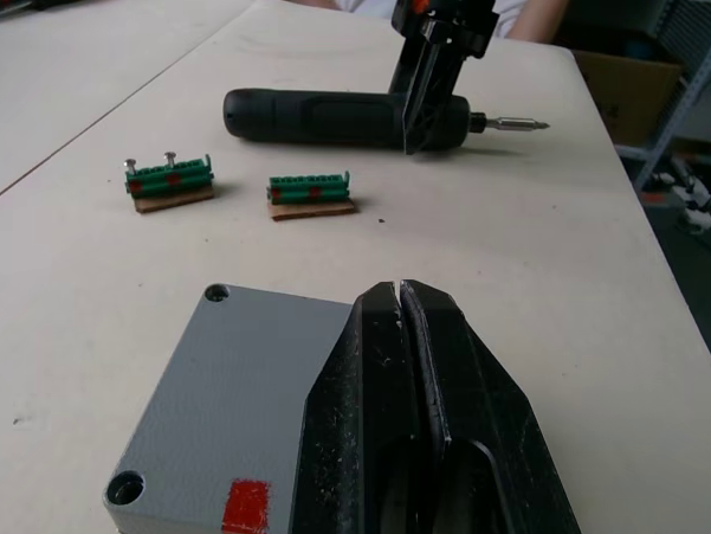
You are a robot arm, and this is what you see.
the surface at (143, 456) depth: 11.4 cm
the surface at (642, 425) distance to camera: 19.3 cm
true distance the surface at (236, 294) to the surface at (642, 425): 17.3 cm
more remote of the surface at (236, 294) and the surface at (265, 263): The surface at (265, 263)
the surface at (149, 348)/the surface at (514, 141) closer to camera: The surface at (149, 348)
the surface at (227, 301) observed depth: 15.4 cm
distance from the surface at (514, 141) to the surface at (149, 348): 29.5 cm
